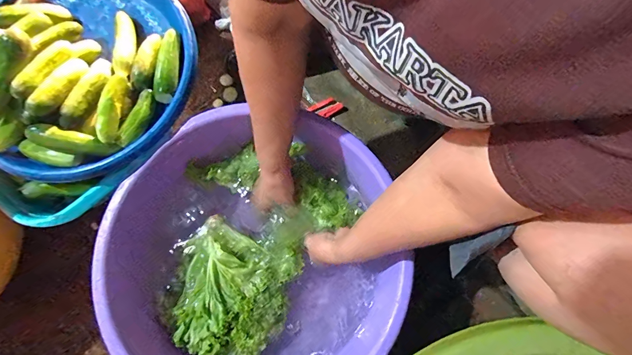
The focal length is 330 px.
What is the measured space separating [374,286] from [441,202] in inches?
10.23

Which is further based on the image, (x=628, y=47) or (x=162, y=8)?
(x=162, y=8)

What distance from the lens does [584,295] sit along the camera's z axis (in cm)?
21.4

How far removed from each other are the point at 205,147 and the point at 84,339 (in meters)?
0.422

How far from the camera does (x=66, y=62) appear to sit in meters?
0.494

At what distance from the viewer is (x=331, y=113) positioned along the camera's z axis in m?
0.658

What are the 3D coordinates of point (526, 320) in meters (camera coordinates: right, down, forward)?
(0.217, 0.147, 0.337)

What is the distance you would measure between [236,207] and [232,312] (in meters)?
0.178

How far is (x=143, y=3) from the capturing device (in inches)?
22.63

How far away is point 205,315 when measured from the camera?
487 millimetres

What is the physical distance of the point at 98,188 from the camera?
1.690 feet

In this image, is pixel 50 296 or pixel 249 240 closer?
pixel 249 240

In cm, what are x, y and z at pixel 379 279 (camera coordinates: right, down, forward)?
(9.9, 15.9, 51.1)

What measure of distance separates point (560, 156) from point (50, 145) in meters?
0.601

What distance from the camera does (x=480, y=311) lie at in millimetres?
597

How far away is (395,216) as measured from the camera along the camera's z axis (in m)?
0.360

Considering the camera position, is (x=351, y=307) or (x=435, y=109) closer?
(x=435, y=109)

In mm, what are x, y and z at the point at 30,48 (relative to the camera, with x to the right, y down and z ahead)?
(-427, -192, 489)

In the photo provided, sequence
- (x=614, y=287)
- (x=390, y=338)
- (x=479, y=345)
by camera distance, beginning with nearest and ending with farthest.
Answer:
(x=614, y=287) → (x=479, y=345) → (x=390, y=338)

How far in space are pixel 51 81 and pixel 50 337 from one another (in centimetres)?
45.0

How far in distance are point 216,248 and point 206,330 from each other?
11.7 cm

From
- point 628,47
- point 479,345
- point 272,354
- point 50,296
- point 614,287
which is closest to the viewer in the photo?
point 628,47

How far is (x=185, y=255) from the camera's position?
0.525 metres
